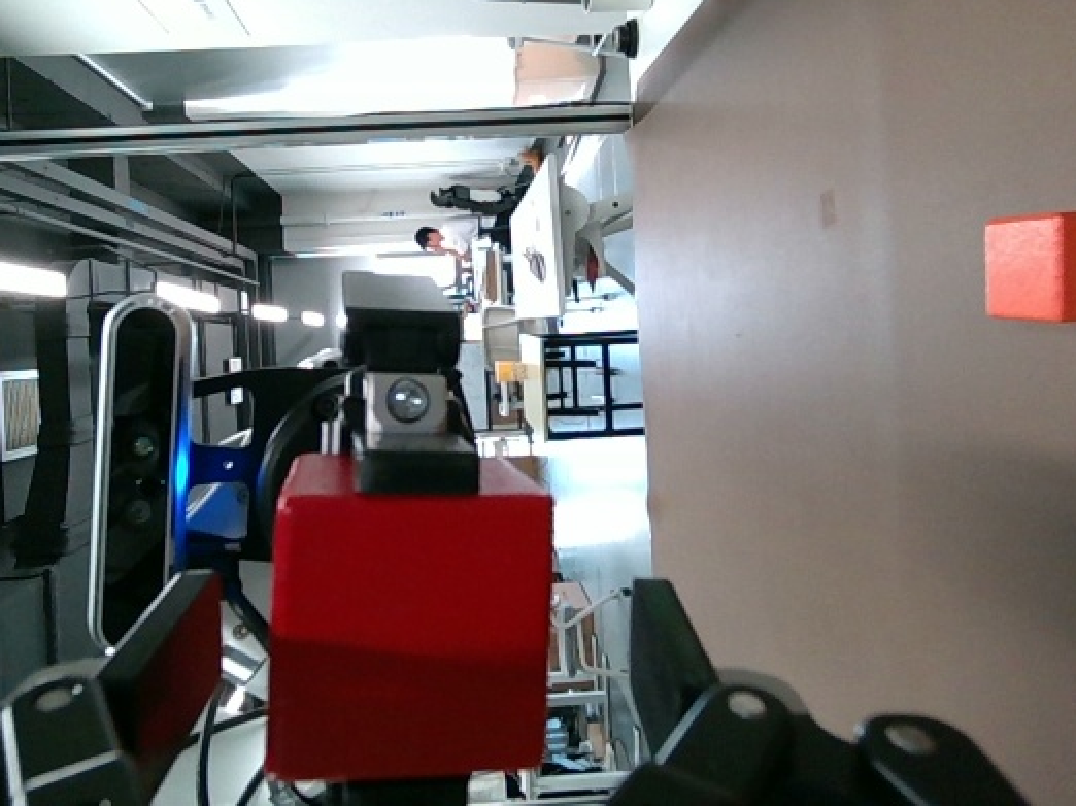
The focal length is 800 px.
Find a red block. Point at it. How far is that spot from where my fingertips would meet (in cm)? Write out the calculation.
Where the fingertips would meet: pixel (430, 604), depth ≈ 16.4 cm
Red block: pixel (407, 598), depth ≈ 13.7 cm
Ahead = object depth - fingertip depth = 13.7 - 16.4 = -2.7 cm
Right of the fingertips ≈ -0.2 cm
Down from the fingertips ≈ -1.1 cm
Total distance = sqrt(ahead^2 + right^2 + down^2) = sqrt((-2.7)^2 + (-0.2)^2 + (-1.1)^2) = 2.9 cm
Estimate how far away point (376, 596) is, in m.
0.137
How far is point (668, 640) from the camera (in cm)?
12.6
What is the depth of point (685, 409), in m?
1.114
